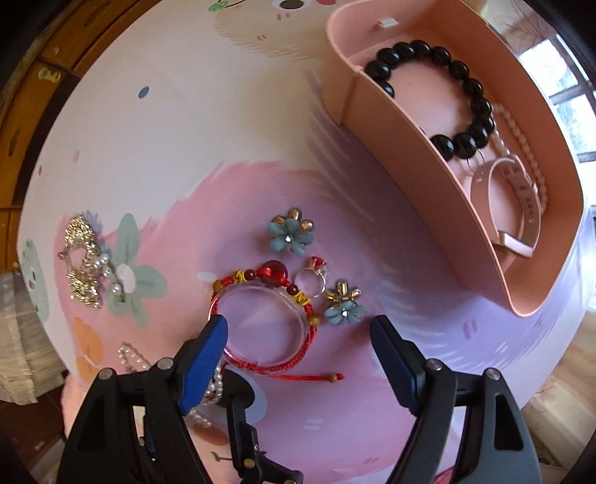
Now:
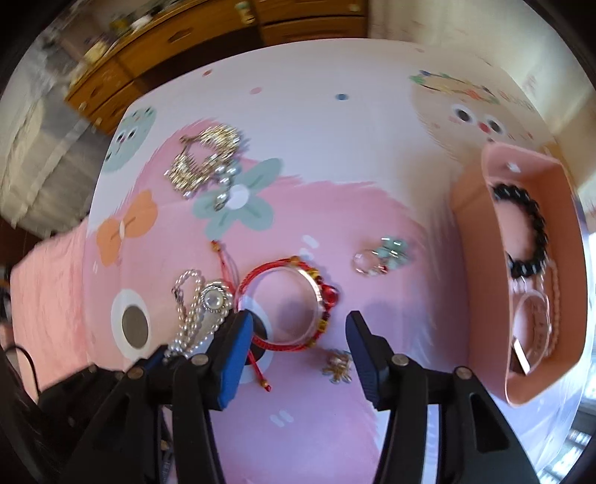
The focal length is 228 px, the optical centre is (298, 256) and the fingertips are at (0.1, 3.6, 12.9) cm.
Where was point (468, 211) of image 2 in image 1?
[355, 114]
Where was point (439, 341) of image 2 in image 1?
[411, 283]
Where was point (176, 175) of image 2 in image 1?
[78, 294]
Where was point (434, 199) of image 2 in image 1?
[307, 124]
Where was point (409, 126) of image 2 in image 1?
[228, 61]
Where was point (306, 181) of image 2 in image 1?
[161, 217]
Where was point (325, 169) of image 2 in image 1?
[168, 187]
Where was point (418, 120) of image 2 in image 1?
[237, 46]
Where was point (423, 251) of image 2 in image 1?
[329, 198]
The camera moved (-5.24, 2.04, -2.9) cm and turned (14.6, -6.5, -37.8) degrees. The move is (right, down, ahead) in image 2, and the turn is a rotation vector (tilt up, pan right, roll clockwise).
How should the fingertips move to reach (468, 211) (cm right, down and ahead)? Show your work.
Same point in image 1: (355, 114)
Lens distortion: too large to triangulate
Depth by eye ~ 11.9 cm
Right of the camera ~ 11.3 cm
Down from the camera ~ -3.0 cm
From the fingertips = (right, down, depth) - fingertips = (11.3, -3.0, 11.9) - (0.1, 3.6, 12.9) = (11.2, -6.6, -1.0) cm
Between the fingers? no
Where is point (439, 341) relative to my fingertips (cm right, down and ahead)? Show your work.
Same point in image 1: (411, 283)
Lens distortion: too large to triangulate
Depth by eye ~ 12.5 cm
Right of the camera ~ 9.5 cm
Down from the camera ~ 5.8 cm
From the fingertips = (right, down, depth) - fingertips = (9.5, 5.8, 12.5) - (0.1, 3.6, 12.9) = (9.4, 2.2, -0.4) cm
Between the fingers? no
